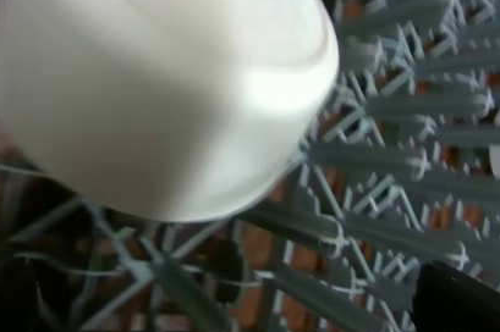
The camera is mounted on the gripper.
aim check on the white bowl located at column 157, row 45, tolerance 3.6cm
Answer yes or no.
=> No
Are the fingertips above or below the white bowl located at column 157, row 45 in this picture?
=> Below
